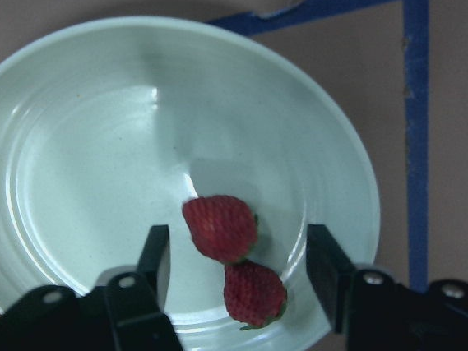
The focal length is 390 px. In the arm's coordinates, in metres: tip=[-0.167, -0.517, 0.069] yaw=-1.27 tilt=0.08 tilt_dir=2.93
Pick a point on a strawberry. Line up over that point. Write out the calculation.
Strawberry: pixel (222, 223)
Spot straight below the gripper: (238, 205)
Gap right in the image ≈ -0.008 m
Gap up in the image ≈ -0.007 m
Image right, in the arm's axes = (cos(yaw), sin(yaw)) = (cos(-1.27), sin(-1.27)) = (0.296, -0.955)
Image up, in the arm's axes = (-sin(yaw), cos(yaw)) = (0.955, 0.296)
Move = gap right × image right + gap up × image up = -0.008 × (0.296, -0.955) + (-0.007) × (0.955, 0.296) = (-0.009, 0.006) m
Target = tip + move = (-0.167, -0.517) + (-0.009, 0.006) = (-0.176, -0.511) m
Distance to move = √((-0.009)² + 0.006²) = 0.011 m
Already lined up (within 0.02 m)? 0.011 < 0.02, so yes
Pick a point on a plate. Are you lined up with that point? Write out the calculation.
Plate: pixel (116, 120)
Spot straight below the gripper: (238, 205)
Gap right in the image ≈ -0.063 m
Gap up in the image ≈ 0.044 m
Image right, in the arm's axes = (cos(yaw), sin(yaw)) = (cos(-1.27), sin(-1.27)) = (0.296, -0.955)
Image up, in the arm's axes = (-sin(yaw), cos(yaw)) = (0.955, 0.296)
Move = gap right × image right + gap up × image up = -0.063 × (0.296, -0.955) + 0.044 × (0.955, 0.296) = (0.023, 0.073) m
Target = tip + move = (-0.167, -0.517) + (0.023, 0.073) = (-0.144, -0.444) m
Distance to move = √(0.023² + 0.073²) = 0.077 m
Lined up (within 0.02 m)? 0.077 ≥ 0.02, so no
